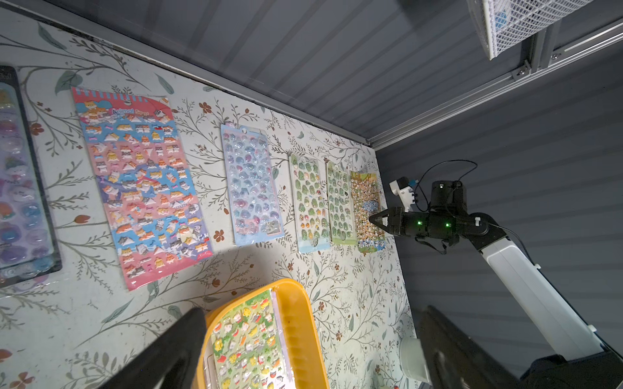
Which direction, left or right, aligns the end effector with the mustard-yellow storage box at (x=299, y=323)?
left
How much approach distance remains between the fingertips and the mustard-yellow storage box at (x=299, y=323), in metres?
0.15
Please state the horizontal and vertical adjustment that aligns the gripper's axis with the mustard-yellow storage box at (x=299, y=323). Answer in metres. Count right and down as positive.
-0.02, 0.22
